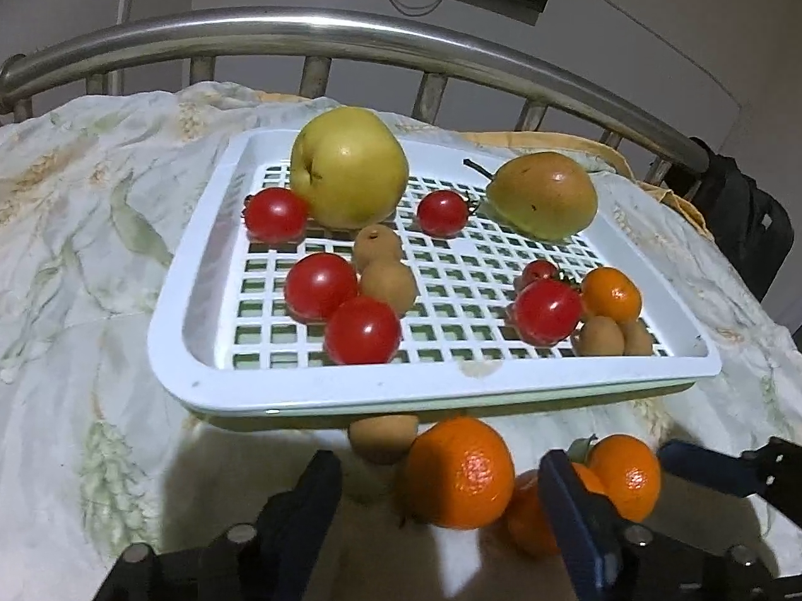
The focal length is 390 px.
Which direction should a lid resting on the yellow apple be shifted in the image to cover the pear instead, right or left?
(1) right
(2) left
1
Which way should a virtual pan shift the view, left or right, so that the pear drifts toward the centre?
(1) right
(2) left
1
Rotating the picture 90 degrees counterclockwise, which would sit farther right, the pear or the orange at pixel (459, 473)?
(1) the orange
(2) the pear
1
